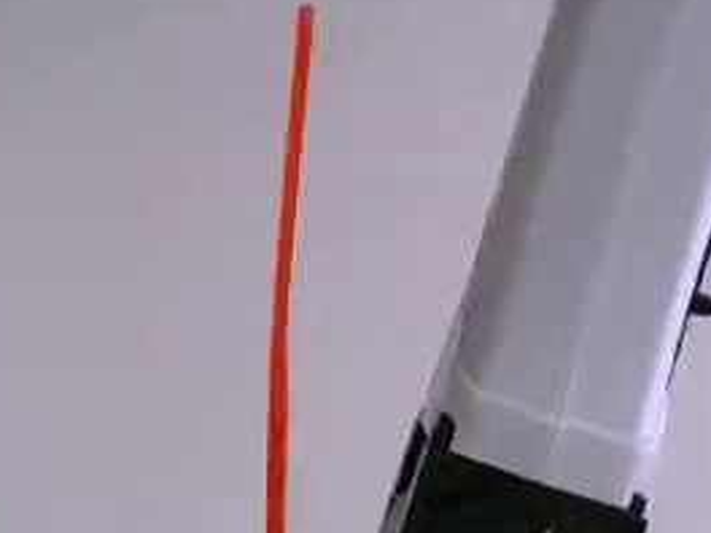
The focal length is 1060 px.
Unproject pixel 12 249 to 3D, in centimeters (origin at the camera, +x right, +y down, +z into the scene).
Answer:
(-26.8, -1.4, 80.6)

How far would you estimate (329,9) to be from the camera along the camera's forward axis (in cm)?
78.4

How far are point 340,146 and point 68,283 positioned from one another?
9.33 inches

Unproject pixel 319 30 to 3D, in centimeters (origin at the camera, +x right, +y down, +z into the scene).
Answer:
(-2.8, -17.6, 78.7)

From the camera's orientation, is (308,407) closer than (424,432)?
No

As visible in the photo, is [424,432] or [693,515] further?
[693,515]

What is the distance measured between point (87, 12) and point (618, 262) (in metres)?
0.610

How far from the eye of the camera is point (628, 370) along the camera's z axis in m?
0.265

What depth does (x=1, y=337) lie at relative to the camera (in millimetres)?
817

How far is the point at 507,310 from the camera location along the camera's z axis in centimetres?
26.7

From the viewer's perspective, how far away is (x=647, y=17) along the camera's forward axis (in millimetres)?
263

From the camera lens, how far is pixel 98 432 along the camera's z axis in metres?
0.834

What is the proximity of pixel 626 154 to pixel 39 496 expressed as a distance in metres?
0.696

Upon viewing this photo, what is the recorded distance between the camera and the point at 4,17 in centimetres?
77.8

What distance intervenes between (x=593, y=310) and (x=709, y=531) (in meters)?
0.666

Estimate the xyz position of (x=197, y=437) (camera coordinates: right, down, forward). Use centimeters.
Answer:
(-12.7, 13.6, 83.9)

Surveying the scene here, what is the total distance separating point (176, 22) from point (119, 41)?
0.148ft

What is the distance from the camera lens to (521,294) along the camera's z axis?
0.874 feet

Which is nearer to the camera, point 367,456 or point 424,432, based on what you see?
point 424,432

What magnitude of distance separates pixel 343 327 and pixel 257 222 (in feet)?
0.346

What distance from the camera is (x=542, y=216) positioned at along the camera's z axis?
266mm
